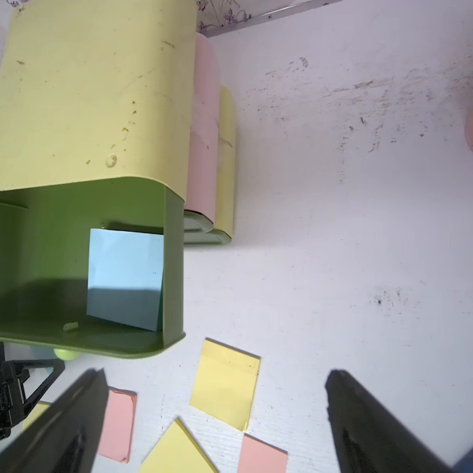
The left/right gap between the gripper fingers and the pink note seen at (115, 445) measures 13.0 centimetres to the left.
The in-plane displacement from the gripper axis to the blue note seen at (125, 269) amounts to 7.6 centimetres to the left and 4.9 centimetres down.
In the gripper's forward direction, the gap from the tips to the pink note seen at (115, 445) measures 14.4 centimetres.
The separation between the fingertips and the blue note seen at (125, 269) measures 16.6 centimetres.
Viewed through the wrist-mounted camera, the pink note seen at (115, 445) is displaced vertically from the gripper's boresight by 32.1 centimetres down.
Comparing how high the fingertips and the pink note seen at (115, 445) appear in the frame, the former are higher.
